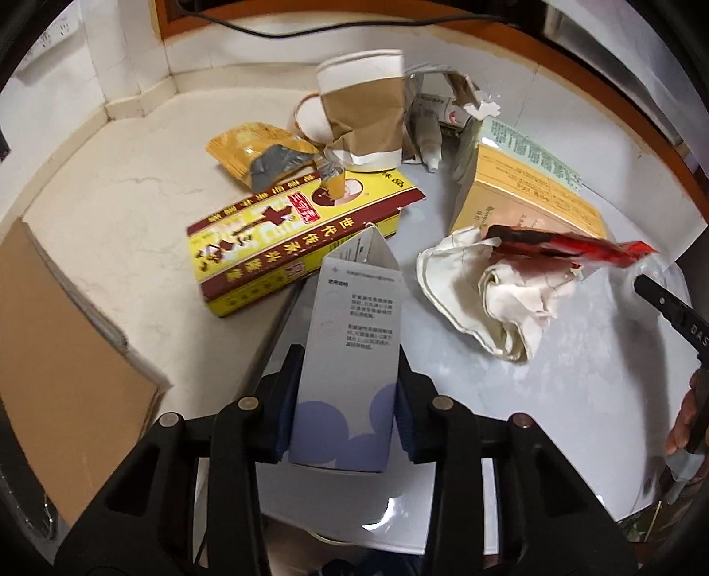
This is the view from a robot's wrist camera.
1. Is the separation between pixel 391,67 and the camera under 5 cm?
nope
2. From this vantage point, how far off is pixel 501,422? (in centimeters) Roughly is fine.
7 cm
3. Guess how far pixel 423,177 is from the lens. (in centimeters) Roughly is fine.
21 cm
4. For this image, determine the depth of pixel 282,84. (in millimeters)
304 mm
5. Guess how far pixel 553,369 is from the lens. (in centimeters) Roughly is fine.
14 cm
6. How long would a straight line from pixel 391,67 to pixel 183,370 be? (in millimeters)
213 mm
